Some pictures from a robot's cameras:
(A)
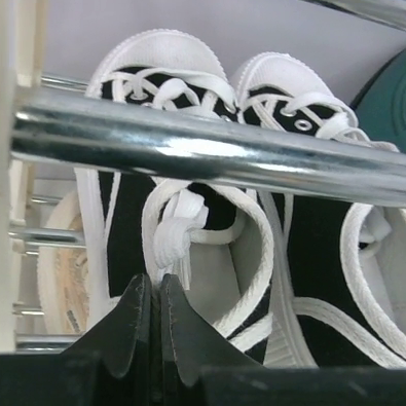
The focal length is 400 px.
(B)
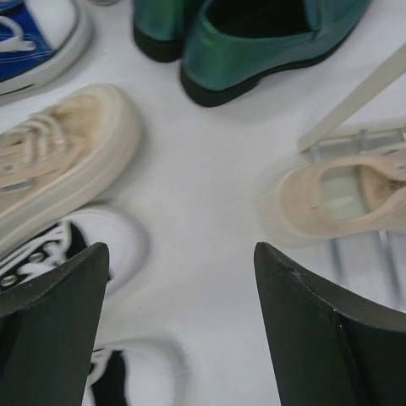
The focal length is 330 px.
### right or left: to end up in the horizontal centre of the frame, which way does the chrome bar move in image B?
left

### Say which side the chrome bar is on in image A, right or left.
left

